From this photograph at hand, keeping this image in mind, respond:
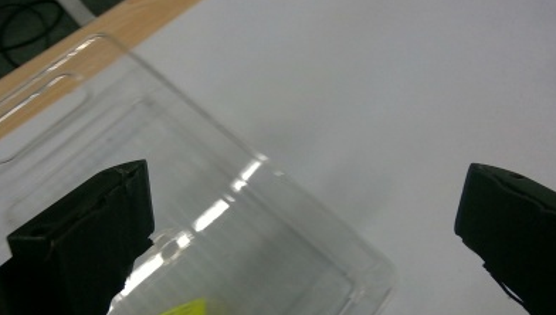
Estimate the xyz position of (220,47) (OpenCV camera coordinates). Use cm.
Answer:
(-5.7, -10.9, 30.7)

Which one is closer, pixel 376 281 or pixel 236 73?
pixel 376 281

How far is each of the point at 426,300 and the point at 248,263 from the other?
0.125 metres

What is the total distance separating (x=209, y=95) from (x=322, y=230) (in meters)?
0.157

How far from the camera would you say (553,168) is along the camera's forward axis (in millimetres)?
244

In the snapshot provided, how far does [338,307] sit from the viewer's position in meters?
0.209

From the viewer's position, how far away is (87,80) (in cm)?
29.4

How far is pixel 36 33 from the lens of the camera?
1187 mm

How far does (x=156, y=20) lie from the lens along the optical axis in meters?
0.326

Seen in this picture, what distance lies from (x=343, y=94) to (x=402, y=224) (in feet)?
0.404

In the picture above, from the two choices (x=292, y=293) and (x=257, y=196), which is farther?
(x=257, y=196)

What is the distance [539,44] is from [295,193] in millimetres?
276

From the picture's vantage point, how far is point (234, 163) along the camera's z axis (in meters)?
0.254

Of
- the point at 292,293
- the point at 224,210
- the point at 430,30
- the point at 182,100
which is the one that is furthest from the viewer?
the point at 430,30

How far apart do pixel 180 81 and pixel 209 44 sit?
51 millimetres

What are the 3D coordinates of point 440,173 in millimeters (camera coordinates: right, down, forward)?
(130, 13, 246)

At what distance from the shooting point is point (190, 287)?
8.53 inches

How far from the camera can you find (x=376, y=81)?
284 mm

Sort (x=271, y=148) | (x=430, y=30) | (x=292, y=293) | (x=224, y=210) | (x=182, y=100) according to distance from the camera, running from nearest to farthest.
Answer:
(x=292, y=293), (x=224, y=210), (x=271, y=148), (x=182, y=100), (x=430, y=30)

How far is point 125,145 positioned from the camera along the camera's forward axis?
26.6 centimetres

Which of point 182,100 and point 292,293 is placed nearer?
point 292,293

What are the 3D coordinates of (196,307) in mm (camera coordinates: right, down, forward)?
(-57, 104, 211)

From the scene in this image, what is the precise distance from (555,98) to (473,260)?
0.170m
